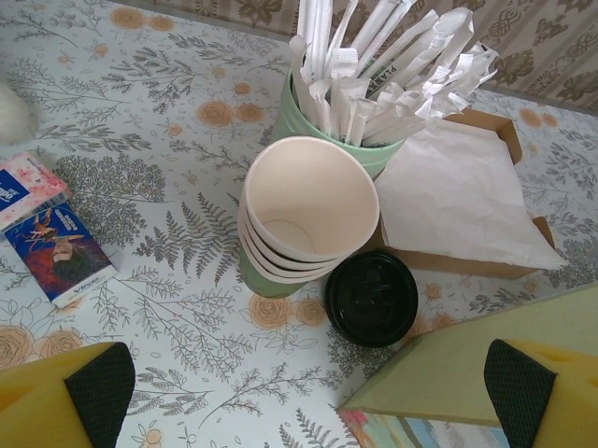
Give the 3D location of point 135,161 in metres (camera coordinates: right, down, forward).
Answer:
(-0.175, -0.066, 0.380)

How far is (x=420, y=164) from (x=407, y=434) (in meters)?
0.292

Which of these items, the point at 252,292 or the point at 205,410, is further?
the point at 252,292

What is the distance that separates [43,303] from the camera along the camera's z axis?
304 millimetres

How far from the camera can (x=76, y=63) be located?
0.415 metres

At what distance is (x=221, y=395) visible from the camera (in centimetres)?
30.8

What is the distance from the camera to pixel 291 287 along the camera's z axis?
306mm

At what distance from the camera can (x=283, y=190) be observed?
0.947ft

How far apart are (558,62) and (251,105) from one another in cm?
51.2

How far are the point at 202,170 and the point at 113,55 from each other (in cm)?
18.9

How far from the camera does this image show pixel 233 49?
48.6cm

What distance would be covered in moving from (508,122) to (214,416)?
19.30 inches

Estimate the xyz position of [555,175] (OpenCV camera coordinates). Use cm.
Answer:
(38.1, -7.3, 54.2)

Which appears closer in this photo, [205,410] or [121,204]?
[205,410]

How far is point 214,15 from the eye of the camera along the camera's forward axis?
0.526 m

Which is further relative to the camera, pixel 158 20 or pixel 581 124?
pixel 581 124

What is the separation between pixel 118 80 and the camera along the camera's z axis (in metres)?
0.419
